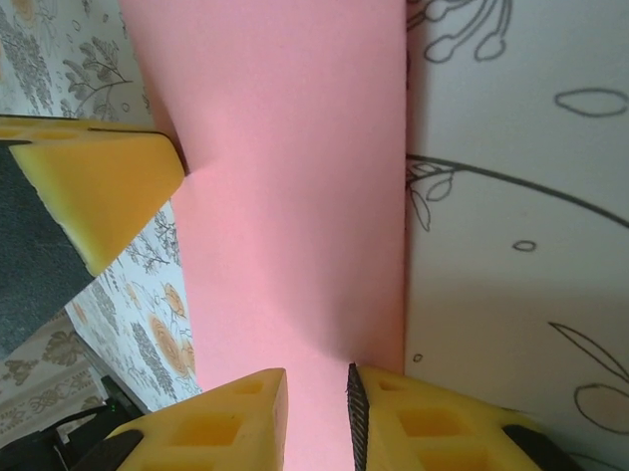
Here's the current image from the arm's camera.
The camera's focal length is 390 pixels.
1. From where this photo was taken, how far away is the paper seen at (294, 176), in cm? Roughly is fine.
8
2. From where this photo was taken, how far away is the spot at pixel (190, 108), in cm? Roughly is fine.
10
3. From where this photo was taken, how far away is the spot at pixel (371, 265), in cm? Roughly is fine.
8
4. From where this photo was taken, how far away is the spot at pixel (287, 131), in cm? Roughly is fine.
8
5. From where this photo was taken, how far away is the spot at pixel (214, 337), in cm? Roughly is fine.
14
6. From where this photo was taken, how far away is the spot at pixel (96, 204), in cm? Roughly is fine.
9
